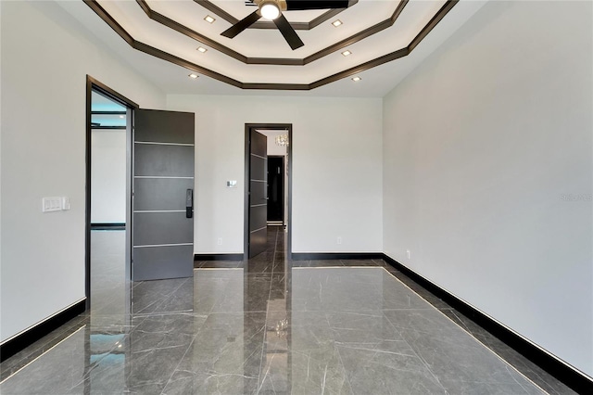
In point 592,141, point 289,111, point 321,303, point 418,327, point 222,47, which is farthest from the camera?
point 289,111

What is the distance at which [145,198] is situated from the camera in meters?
3.56

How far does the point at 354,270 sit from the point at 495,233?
215 cm

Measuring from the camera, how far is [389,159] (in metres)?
4.31

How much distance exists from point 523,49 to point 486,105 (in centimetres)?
45

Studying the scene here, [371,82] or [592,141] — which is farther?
[371,82]

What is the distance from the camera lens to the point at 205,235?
4512 millimetres

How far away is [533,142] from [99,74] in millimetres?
4140

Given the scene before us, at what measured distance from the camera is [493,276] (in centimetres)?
221

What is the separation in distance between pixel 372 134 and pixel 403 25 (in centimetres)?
197

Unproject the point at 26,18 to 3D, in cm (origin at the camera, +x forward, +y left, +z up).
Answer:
(202, 214, 142)

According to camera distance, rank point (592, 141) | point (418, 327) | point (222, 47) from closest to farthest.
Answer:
point (592, 141)
point (418, 327)
point (222, 47)

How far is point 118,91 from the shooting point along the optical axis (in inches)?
124

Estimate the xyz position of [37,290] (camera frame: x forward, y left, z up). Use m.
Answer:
(2.13, 2.15, -0.77)

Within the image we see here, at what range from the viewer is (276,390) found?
5.15ft

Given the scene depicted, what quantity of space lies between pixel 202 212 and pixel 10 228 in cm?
263

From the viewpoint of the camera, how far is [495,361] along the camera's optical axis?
1.85m

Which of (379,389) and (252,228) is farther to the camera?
(252,228)

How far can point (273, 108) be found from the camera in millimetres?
4566

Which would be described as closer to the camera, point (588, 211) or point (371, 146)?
point (588, 211)

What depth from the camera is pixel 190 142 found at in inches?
145

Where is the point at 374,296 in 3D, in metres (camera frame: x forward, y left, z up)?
(3.03, -0.93, -1.17)

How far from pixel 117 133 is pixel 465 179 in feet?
28.4
